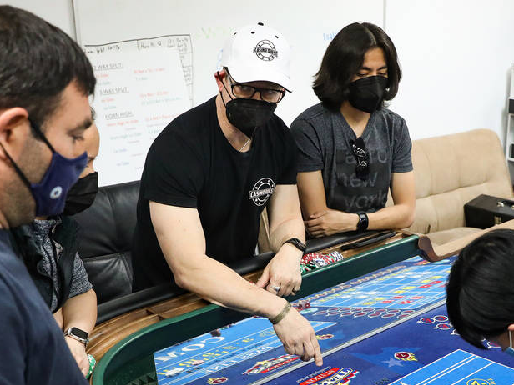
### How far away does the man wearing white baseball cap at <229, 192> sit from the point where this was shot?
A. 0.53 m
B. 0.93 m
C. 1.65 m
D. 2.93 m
D

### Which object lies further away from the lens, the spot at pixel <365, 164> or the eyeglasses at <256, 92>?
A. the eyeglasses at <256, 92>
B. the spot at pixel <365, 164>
B

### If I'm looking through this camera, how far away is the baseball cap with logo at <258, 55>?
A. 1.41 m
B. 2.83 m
B

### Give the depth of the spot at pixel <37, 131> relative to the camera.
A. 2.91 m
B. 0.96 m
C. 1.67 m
C

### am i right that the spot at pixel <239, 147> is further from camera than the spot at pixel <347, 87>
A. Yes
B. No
B

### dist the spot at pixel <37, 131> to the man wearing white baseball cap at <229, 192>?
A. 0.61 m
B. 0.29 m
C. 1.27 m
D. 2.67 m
C

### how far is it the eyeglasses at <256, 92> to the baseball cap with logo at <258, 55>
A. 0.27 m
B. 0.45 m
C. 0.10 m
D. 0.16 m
C

